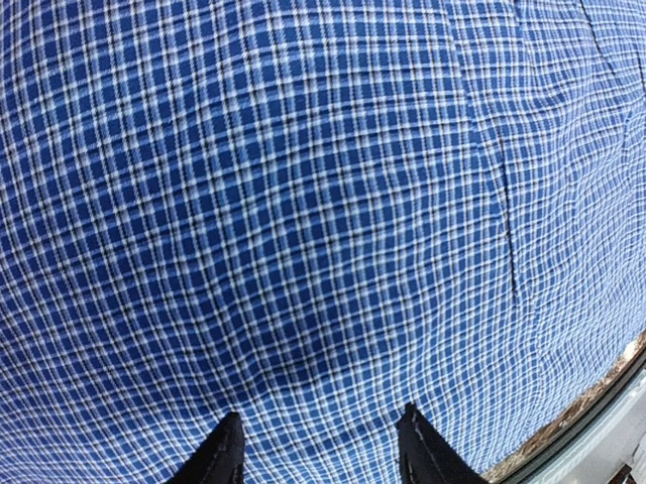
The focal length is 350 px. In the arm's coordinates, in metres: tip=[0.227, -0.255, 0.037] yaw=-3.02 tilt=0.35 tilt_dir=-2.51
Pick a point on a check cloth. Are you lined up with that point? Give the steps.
Check cloth: pixel (308, 217)
Where the gripper would land: (304, 391)
Gap right in the image ~ 0.002 m
Gap up in the image ~ 0.059 m
Image right, in the arm's axes = (cos(yaw), sin(yaw)) = (cos(-3.02), sin(-3.02)) = (-0.993, -0.121)
Image up, in the arm's axes = (-sin(yaw), cos(yaw)) = (0.121, -0.993)
Move = gap right * image right + gap up * image up = 0.002 * (-0.993, -0.121) + 0.059 * (0.121, -0.993) = (0.005, -0.059) m
Target = tip + move = (0.227, -0.255) + (0.005, -0.059) = (0.232, -0.314) m
Length of the move = sqrt(0.005**2 + (-0.059)**2) = 0.059 m
Lined up (within 0.02 m)? 0.059 >= 0.02, so no
